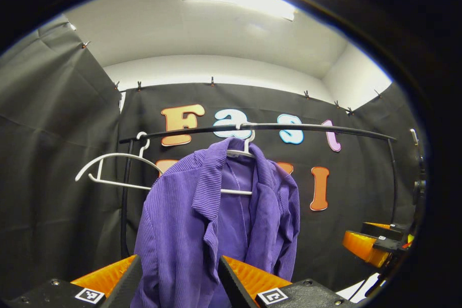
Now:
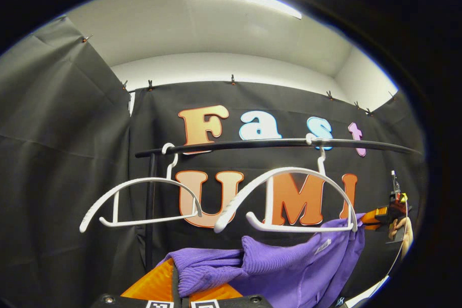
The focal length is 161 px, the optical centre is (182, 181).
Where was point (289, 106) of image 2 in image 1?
[262, 105]
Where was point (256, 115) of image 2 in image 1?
[229, 113]
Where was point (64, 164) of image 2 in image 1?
[64, 150]
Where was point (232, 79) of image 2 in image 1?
[211, 81]
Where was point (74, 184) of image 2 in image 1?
[71, 166]
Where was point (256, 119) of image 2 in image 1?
[229, 116]
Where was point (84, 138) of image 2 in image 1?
[80, 130]
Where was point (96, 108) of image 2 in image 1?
[91, 106]
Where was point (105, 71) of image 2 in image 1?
[100, 74]
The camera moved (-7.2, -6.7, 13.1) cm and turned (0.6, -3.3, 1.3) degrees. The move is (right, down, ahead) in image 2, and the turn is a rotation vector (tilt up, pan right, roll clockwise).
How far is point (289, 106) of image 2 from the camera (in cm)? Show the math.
Same point in image 1: (262, 105)
Lens distortion: too large to triangulate
Depth by eye ≈ 71.7 cm
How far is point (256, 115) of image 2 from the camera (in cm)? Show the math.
Same point in image 1: (229, 113)
Lens distortion: too large to triangulate
Depth by eye ≈ 75.3 cm
